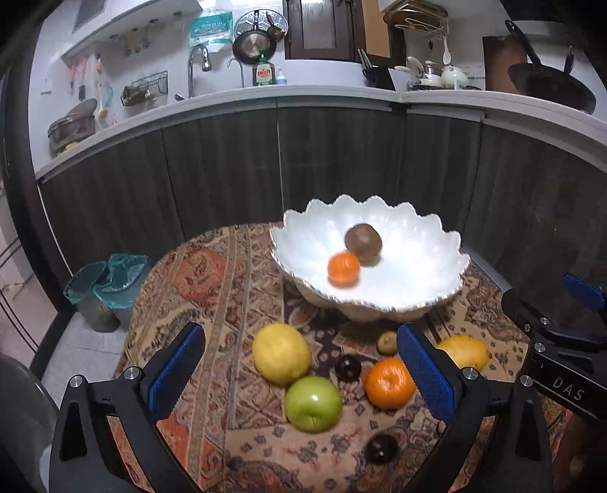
Can you see the large yellow lemon? (yes/no)

Yes.

Find a brown fuzzy kiwi. Give the pixel, then the depth in cm.

(363, 237), 33.6 centimetres

Distance of the pale counter at (213, 101) from the lens in cm?

56.6 centimetres.

Give a pixel on a dark round plum, and its distance along the optical axis in cm.

(348, 368), 19.9 centimetres

